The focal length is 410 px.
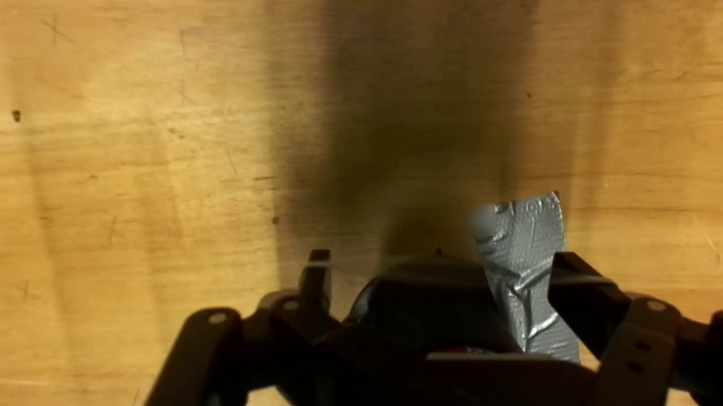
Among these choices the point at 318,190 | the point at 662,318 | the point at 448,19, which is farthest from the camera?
the point at 318,190

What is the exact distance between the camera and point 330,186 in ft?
0.748

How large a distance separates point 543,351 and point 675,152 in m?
0.132

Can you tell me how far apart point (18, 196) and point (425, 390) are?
0.263 m

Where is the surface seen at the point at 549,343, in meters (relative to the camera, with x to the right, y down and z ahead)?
(0.110, 0.082, 0.245)

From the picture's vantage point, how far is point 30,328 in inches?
9.86

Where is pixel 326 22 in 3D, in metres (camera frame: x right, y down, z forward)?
(-0.018, -0.092, 0.208)

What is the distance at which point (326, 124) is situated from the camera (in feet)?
0.724

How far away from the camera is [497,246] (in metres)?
0.234

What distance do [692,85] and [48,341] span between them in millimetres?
391

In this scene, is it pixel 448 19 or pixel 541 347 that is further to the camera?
pixel 541 347

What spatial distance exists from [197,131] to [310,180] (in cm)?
6.6

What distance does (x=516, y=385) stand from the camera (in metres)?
0.087

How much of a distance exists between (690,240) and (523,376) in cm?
20.5

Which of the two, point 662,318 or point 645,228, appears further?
point 645,228

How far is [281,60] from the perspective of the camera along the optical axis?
21.6 cm

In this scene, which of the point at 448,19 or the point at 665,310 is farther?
the point at 448,19

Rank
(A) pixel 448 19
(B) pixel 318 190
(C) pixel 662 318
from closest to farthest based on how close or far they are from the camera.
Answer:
(C) pixel 662 318 → (A) pixel 448 19 → (B) pixel 318 190

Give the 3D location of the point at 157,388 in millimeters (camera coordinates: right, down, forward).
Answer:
(-41, 37, 84)

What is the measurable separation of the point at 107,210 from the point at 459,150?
0.653 feet

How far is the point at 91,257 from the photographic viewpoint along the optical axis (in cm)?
24.0

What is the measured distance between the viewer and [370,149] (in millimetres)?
222

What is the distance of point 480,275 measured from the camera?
23.0cm
